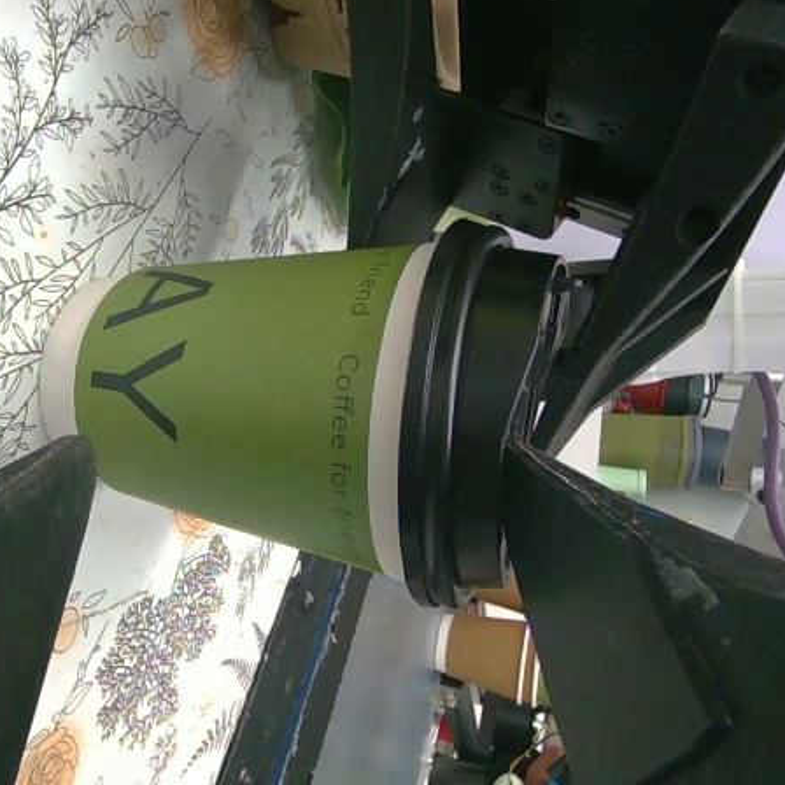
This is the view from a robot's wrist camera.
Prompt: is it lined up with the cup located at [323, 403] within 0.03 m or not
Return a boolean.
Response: true

